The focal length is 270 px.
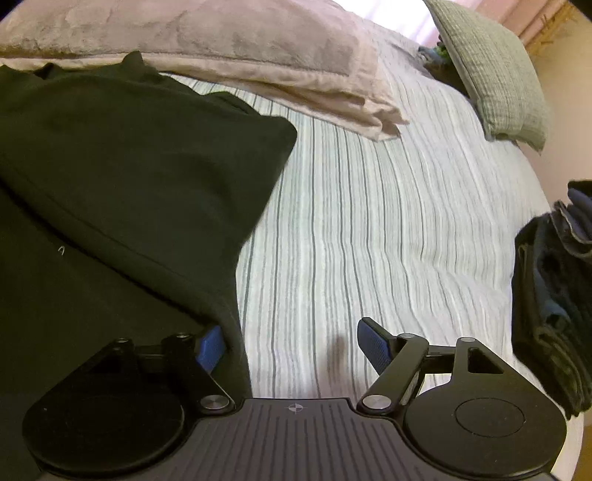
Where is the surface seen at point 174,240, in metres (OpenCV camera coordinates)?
(-0.079, -0.007, 0.173)

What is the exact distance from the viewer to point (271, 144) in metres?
0.240

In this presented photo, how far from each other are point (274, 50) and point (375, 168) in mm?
184

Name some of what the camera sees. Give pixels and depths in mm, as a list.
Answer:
- striped bed (389, 222): 265 mm

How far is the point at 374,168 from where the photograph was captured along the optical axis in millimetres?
294

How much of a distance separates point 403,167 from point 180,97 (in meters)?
0.273

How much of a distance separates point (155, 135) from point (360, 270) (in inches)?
8.43

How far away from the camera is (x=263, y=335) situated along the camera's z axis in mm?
171

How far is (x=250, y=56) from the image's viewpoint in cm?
25.4

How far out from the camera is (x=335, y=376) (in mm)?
174

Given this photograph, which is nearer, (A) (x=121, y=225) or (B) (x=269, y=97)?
(A) (x=121, y=225)

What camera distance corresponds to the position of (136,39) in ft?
0.710

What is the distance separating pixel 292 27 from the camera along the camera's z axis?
248mm

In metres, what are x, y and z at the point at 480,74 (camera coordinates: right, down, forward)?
(0.458, -0.427, 0.439)

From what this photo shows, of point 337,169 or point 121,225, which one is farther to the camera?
point 337,169

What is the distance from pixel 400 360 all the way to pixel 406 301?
0.170 metres

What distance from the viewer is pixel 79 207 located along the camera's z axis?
155 mm

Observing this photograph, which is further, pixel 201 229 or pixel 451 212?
pixel 451 212
